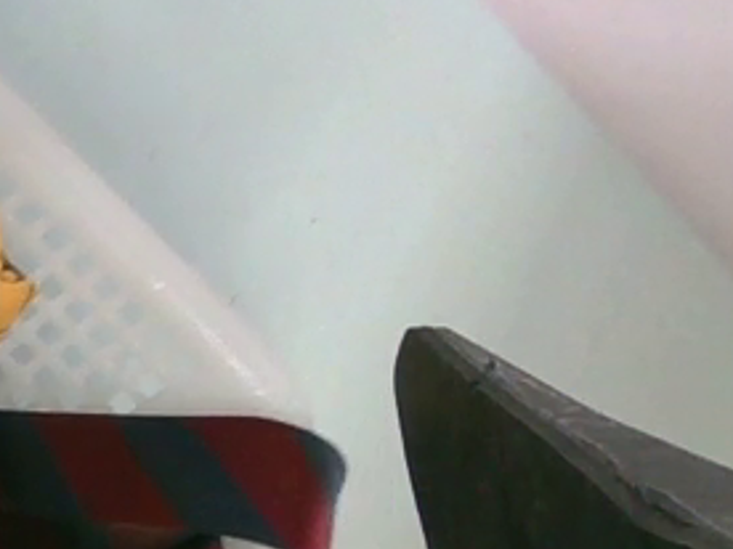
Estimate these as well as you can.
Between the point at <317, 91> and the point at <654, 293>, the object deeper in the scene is the point at <654, 293>.
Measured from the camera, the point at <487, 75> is 65 cm away.
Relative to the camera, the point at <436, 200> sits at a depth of 59 cm.
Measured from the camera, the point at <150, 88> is 48 cm away.
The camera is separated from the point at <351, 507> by 48 cm.
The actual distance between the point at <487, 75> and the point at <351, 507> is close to 28 cm.
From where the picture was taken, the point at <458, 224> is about 59 cm away.
